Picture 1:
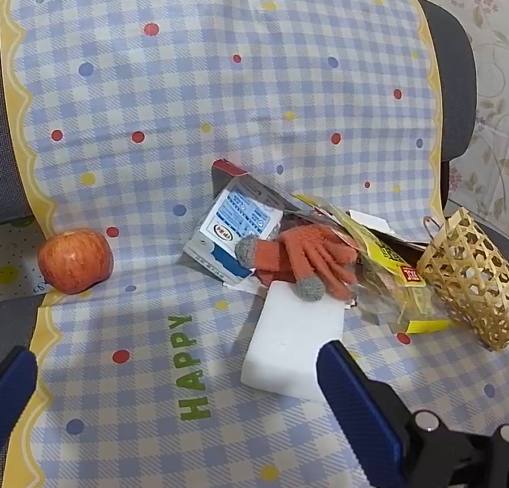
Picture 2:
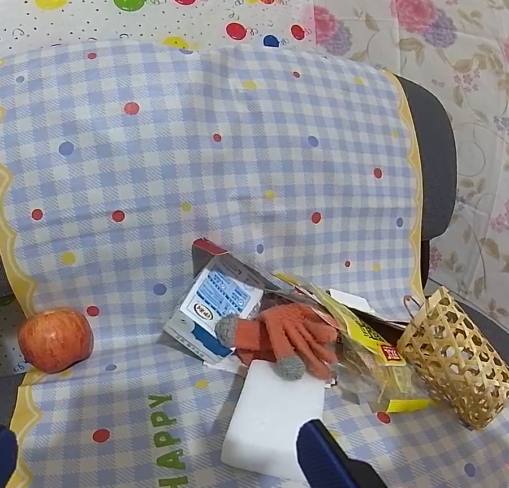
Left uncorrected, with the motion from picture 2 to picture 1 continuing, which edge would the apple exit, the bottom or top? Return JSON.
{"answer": "top"}
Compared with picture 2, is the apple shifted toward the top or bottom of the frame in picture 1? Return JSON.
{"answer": "top"}
